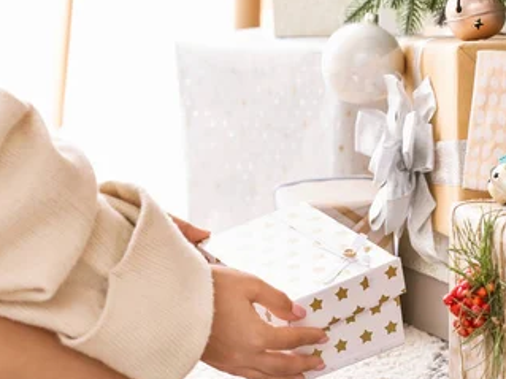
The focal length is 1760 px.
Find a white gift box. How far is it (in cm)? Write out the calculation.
Position in the image: (257, 122)
Opposite edges: (232, 225), (278, 40)
Apparent size = √((278 − 232)² + (225 − 40)²) = 191 px
Physical size ≈ 28.8 cm
Distance = focal length × physical size / apparent size = 1760 × 28.8 / 191 = 265.4 cm
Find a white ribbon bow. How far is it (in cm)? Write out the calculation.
Position in the image: (402, 164)
Opposite edges: (394, 75), (417, 252)
Apparent size = √((417 − 394)² + (252 − 75)²) = 178 px
Physical size ≈ 23.4 cm
Distance = focal length × physical size / apparent size = 1760 × 23.4 / 178 = 231.4 cm
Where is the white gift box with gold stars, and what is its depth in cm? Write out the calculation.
Position in the image: (322, 279)
Opposite edges: (243, 224), (403, 340)
Apparent size = √((403 − 243)² + (340 − 224)²) = 198 px
Physical size ≈ 23.2 cm
Distance = focal length × physical size / apparent size = 1760 × 23.2 / 198 = 206.2 cm
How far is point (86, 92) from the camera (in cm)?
339.9
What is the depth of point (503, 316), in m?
1.950
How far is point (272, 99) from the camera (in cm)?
261.4
